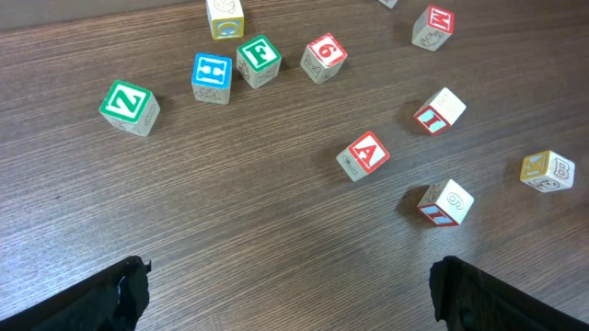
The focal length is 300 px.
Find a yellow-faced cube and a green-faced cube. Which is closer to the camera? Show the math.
Yellow-faced cube: at (547, 174), depth ~ 28.8 cm
Green-faced cube: at (259, 55), depth ~ 25.8 cm
Comparison: 25.8 < 28.8
Closer to the camera: green-faced cube
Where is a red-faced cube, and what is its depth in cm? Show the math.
Pixel: (324, 55)
Endpoints: (306, 72), (339, 45)
Apparent size = sqrt((339 - 306)**2 + (72 - 45)**2) = 43 px
Actual size ~ 4.0 cm
Depth = focal length * actual size / apparent size = 300 * 4.0 / 43 = 27.9 cm
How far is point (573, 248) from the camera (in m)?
0.308
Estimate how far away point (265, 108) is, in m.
0.280
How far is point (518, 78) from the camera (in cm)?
35.6
